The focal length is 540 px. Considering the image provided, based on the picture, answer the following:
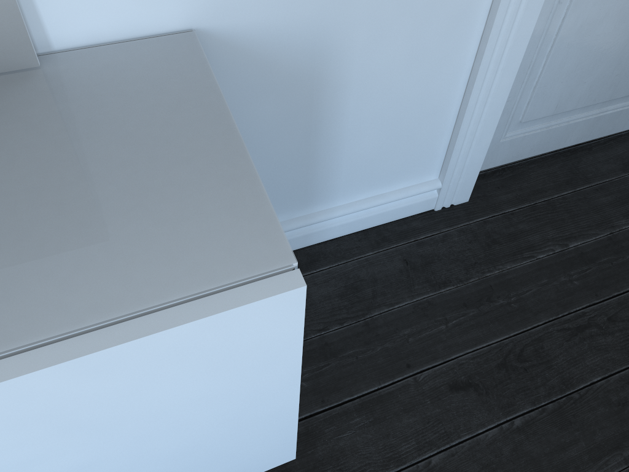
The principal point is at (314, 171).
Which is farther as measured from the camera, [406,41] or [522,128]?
[522,128]

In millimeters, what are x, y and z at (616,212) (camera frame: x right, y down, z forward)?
(937, 127, 1678)

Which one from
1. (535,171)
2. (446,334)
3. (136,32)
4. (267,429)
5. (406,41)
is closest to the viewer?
(267,429)

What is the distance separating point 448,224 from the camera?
5.30ft

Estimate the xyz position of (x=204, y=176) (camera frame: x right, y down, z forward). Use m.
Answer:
(-2.09, 0.10, 10.32)

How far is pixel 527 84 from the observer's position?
1.53 meters

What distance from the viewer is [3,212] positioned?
28.1 feet

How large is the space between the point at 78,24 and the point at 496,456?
46.8 inches

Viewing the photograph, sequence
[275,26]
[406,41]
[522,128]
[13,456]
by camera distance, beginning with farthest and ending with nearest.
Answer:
[522,128]
[406,41]
[275,26]
[13,456]

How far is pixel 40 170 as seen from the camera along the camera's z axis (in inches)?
353

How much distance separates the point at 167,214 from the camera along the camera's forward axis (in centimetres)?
996

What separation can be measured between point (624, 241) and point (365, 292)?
0.80 metres

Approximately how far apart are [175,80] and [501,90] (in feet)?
30.9

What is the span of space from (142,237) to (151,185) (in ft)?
3.12

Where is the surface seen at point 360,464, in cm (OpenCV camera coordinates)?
(10, 62, 115)

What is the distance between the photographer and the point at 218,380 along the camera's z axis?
2.24ft

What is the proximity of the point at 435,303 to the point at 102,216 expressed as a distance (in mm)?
8980

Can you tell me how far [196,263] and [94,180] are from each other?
2.34 meters

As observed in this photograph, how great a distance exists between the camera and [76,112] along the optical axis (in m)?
9.31

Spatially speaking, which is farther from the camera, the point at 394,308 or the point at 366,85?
the point at 394,308

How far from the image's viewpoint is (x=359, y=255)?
1.52m

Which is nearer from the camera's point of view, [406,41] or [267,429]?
[267,429]

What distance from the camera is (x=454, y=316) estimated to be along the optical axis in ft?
4.59
